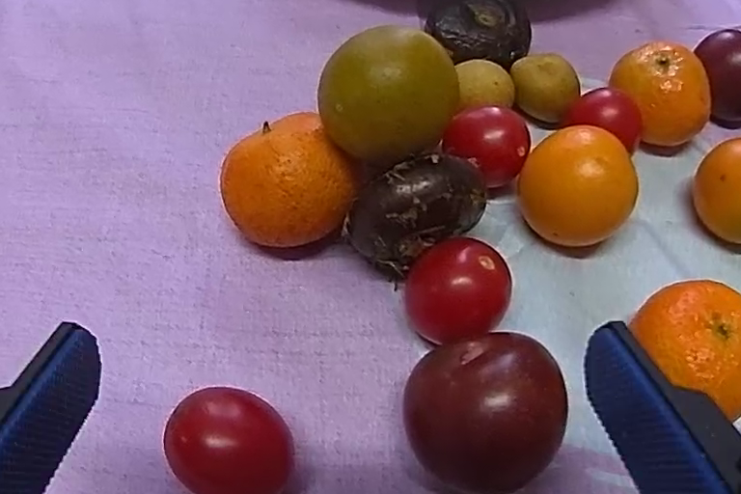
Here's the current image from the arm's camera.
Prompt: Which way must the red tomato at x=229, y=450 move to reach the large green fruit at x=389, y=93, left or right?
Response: right

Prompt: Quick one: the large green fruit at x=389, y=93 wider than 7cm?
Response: nope

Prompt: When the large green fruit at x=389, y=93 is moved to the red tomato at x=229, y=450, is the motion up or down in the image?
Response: down

